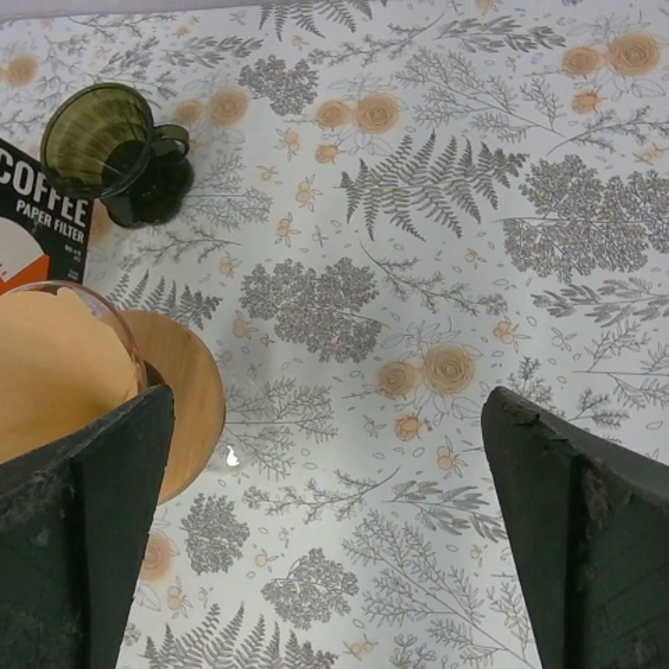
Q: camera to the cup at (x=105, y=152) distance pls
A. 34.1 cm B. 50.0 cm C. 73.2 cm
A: B.
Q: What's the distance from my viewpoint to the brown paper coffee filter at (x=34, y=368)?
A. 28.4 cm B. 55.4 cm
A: A.
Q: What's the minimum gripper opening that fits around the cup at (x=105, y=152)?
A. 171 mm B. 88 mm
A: B.
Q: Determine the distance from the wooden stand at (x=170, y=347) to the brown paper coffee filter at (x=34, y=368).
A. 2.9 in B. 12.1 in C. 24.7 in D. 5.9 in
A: A.
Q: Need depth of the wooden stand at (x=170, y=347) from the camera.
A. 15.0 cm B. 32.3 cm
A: B.
